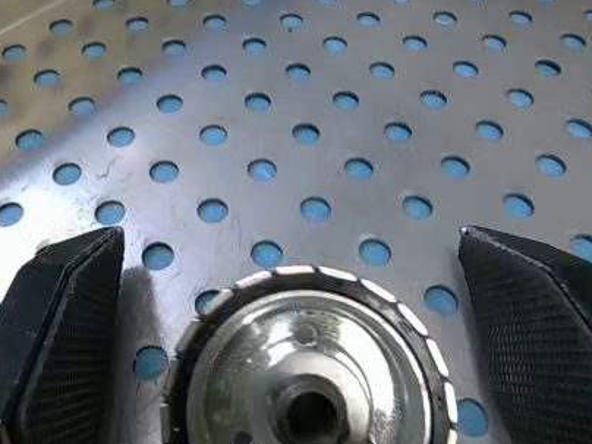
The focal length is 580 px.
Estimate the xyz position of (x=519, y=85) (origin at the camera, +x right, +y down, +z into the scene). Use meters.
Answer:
(0.054, -0.033, 0.144)

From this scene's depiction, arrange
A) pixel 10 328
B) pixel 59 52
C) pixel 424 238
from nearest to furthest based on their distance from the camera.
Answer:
pixel 10 328 → pixel 424 238 → pixel 59 52

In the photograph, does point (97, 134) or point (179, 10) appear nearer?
point (97, 134)

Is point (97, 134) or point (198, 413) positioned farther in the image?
point (97, 134)

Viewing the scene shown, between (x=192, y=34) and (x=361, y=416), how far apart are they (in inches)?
4.14

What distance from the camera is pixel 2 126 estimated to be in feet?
0.400

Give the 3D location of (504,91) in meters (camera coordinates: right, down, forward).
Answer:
(0.050, -0.031, 0.142)

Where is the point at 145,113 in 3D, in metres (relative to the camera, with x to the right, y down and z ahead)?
(-0.034, -0.025, 0.128)

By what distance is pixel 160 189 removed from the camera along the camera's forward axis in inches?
4.54

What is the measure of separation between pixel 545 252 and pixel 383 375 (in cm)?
3.1

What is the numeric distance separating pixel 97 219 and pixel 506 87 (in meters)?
0.101

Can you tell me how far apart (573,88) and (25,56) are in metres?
0.136

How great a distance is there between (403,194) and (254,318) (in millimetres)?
50

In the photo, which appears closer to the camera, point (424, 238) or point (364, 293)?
point (364, 293)

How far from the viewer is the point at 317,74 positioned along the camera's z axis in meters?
0.140

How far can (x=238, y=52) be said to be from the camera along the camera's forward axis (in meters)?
0.142

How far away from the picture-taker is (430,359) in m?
0.083

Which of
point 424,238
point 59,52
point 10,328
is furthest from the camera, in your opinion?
point 59,52

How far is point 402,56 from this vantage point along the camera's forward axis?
146 mm

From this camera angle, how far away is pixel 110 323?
91 mm

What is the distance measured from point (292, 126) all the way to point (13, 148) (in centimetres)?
6.2

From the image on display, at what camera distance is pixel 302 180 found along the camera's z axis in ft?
0.395

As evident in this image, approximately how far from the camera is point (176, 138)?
0.124 meters
